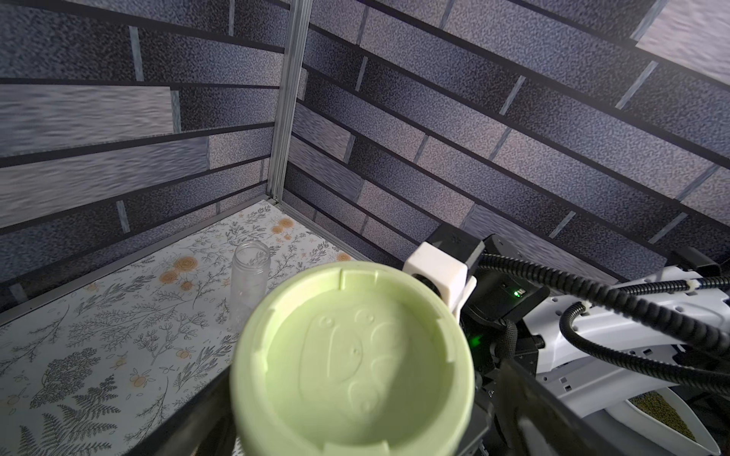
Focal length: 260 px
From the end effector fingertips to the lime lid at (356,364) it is 1.6 cm.
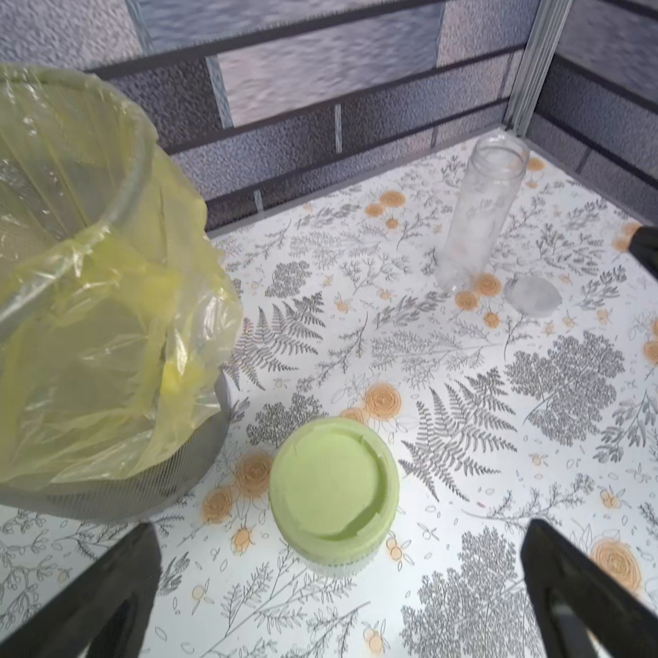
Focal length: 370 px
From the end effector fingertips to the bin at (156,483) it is 26.8 cm.
